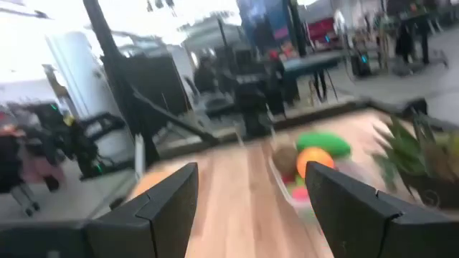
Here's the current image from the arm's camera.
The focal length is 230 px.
How far must the fingertips go to be at the toy orange at pixel (313, 154)?
[1] 270 mm
[2] 188 mm
[3] 131 mm
1
What about the dark pot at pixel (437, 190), within 400 mm of the jaw tips?
[1] Yes
[2] No
1
